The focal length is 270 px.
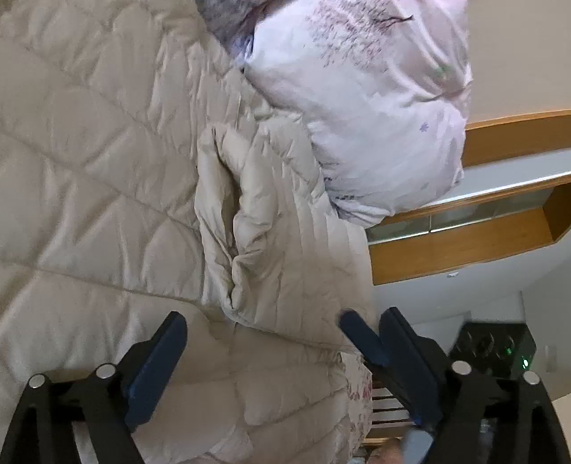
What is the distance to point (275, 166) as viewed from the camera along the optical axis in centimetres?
27.7

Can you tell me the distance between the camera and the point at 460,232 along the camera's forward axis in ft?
5.28

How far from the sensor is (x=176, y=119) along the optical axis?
153 millimetres

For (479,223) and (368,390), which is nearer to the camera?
(368,390)

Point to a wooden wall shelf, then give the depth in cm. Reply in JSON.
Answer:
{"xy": [485, 234], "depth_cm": 151.3}

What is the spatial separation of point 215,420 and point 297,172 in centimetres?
28.0

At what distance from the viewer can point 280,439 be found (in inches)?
6.50

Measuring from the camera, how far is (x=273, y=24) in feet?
0.76

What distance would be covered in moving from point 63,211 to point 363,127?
34.4cm

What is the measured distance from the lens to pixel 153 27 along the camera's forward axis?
0.13 metres

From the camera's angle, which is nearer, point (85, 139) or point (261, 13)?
point (85, 139)

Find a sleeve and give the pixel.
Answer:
(250, 226)

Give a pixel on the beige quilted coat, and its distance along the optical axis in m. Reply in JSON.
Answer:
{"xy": [62, 163], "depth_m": 0.083}

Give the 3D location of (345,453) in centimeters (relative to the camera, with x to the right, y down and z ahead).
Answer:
(8.5, 30.9, 28.5)

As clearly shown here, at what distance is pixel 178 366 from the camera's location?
11.3cm

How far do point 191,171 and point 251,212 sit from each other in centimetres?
4.7

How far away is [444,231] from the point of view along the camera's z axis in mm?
1673

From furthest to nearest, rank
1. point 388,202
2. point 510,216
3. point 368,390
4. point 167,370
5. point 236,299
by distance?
point 510,216 → point 368,390 → point 388,202 → point 236,299 → point 167,370

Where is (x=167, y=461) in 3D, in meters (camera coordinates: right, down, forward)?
(-0.054, 0.105, 0.083)

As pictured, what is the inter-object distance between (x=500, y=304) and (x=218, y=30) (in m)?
4.23
